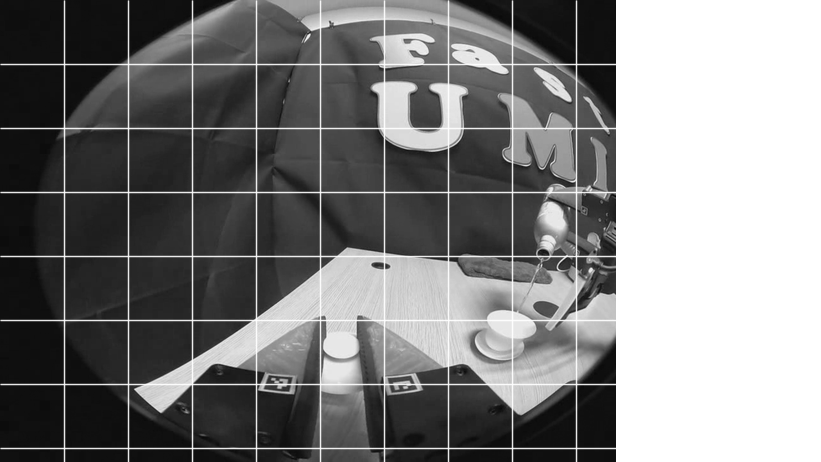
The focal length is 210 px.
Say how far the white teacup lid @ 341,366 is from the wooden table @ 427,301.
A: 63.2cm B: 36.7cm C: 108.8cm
B
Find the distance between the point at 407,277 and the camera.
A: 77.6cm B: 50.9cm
B
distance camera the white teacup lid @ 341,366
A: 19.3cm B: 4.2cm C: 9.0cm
C
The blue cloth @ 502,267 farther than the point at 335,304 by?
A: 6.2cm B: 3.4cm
A
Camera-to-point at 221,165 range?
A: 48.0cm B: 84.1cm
A
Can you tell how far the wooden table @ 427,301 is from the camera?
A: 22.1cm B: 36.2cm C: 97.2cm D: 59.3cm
B
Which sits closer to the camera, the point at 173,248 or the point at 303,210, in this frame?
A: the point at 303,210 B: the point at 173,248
B
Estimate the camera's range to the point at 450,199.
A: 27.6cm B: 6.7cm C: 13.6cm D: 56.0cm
D
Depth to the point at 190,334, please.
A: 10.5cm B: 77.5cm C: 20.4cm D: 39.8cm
D
